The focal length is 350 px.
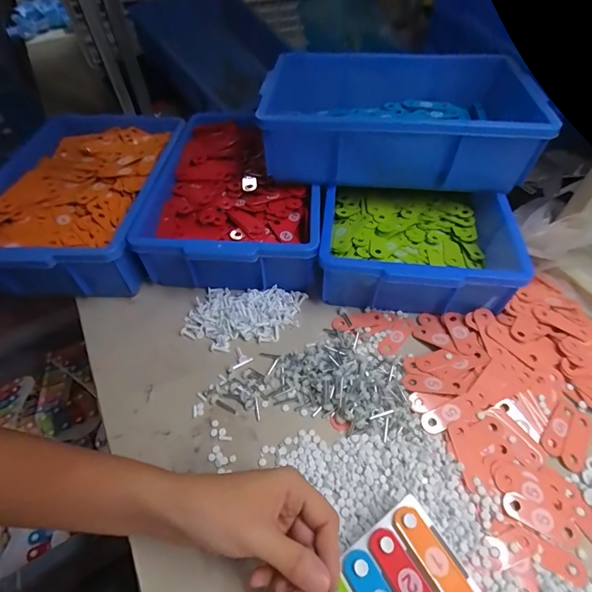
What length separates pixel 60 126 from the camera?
594mm

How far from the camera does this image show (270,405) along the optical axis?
1.318 ft

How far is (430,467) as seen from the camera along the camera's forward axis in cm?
35.0

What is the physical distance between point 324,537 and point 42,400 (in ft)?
2.859

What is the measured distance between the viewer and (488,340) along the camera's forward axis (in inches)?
16.71

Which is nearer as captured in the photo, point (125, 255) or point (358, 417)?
point (358, 417)

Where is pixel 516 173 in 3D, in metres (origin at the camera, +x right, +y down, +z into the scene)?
(0.286, -0.158, 0.453)

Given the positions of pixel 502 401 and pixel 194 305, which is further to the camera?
pixel 194 305

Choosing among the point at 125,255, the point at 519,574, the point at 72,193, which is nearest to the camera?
the point at 519,574

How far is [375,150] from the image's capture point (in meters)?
0.459

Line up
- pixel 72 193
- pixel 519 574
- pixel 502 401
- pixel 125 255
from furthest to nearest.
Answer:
1. pixel 72 193
2. pixel 125 255
3. pixel 502 401
4. pixel 519 574

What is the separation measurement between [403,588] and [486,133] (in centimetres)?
46.8

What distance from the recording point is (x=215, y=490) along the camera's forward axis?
26.5 cm

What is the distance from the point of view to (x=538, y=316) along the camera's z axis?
1.452 feet

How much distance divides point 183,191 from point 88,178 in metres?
0.150

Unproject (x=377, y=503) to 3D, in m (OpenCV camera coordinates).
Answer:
(0.078, 0.199, 0.335)

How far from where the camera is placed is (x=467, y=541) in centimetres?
31.4

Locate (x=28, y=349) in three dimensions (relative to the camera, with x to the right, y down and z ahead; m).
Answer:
(-0.695, 0.140, 0.909)

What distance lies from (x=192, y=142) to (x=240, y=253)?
10.72 inches

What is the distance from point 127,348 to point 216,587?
0.275 m

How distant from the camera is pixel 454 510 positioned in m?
0.327

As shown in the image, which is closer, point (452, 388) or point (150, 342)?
point (452, 388)

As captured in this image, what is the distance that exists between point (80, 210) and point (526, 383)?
642mm
